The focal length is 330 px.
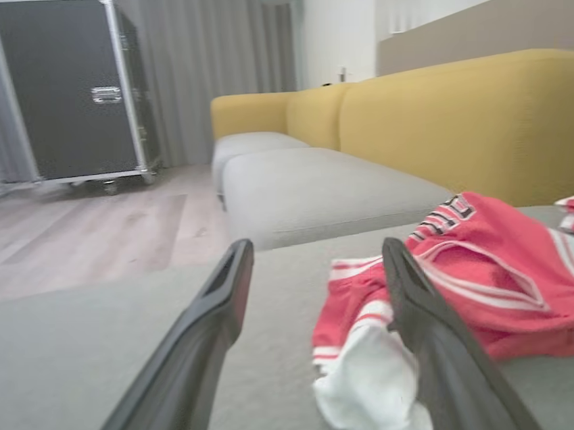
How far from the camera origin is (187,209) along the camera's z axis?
2069mm

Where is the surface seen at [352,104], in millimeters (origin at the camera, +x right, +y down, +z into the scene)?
(311, -525, 1552)

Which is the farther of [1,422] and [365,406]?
[1,422]

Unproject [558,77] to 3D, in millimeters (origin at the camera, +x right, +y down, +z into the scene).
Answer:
(597, -307, 670)

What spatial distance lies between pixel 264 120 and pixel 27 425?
2791mm

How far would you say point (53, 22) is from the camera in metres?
2.153

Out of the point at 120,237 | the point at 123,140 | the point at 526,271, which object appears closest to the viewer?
the point at 526,271

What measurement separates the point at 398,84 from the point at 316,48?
198.0cm

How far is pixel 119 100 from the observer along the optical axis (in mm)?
2366

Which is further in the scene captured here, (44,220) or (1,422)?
(44,220)

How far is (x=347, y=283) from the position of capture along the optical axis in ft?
0.832

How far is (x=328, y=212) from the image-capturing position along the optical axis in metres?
0.720

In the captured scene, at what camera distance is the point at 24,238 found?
1.772 m

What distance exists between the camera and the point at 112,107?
2371 mm

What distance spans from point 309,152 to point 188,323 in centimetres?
141.6

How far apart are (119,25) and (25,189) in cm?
167.9

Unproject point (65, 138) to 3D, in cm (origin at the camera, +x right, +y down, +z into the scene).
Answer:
(-150.2, -52.1, 236.1)

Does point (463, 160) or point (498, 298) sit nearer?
point (498, 298)

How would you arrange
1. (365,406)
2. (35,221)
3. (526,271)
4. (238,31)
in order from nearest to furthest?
(365,406) < (526,271) < (35,221) < (238,31)

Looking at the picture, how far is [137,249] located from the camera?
153.3 centimetres

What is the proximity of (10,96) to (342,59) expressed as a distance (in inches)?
86.64

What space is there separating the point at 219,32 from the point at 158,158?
1.423 m

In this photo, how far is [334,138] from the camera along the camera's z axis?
180.9cm
